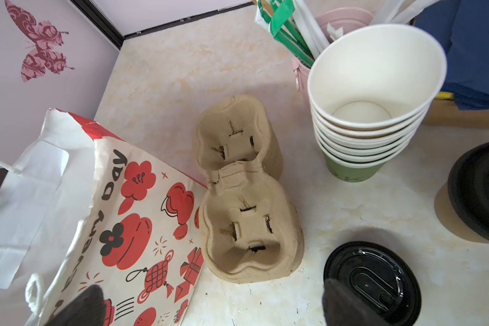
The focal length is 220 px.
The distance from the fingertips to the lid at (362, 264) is 0.262 meters.
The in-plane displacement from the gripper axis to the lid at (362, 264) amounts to 0.181 meters right and 0.132 meters down.
